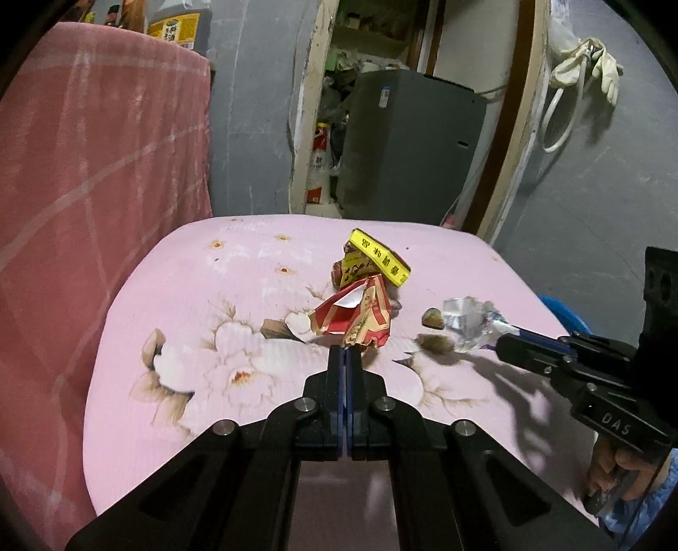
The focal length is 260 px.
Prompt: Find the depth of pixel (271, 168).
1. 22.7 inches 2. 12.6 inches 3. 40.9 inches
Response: 1.

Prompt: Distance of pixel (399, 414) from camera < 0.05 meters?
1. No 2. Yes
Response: 1.

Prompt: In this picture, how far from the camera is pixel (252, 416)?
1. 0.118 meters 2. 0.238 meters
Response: 1.

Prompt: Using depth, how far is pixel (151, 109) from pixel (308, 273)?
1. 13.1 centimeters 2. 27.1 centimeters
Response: 2.

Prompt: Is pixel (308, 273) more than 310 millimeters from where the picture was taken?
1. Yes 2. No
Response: 2.

